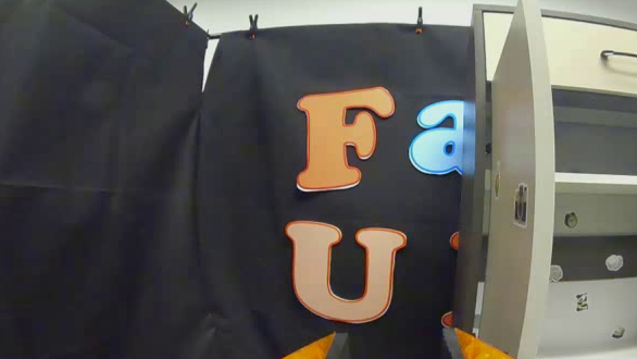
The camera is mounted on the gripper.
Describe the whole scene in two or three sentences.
A dark cloth hangs as a backdrop, held up by clips along its top, with large colourful letter cutouts on it. On the right is a pale cabinet with its door standing open, partly hiding some of the cutouts. Two orange gripper tips show at the bottom edge of the view.
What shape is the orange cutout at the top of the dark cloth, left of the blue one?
A capital letter F
In this picture, how far from the camera is the cabinet at (624, 214) (cm)? Answer in JSON.
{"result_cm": 59.0}
Please determine how far apart the cabinet at (624, 214) and the spot at pixel (394, 93) are. Report lengths in cm. Answer in JSON.
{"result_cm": 74.2}
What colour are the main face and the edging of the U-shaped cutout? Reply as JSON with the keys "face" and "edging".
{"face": "light orange-pink", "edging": "red-orange"}
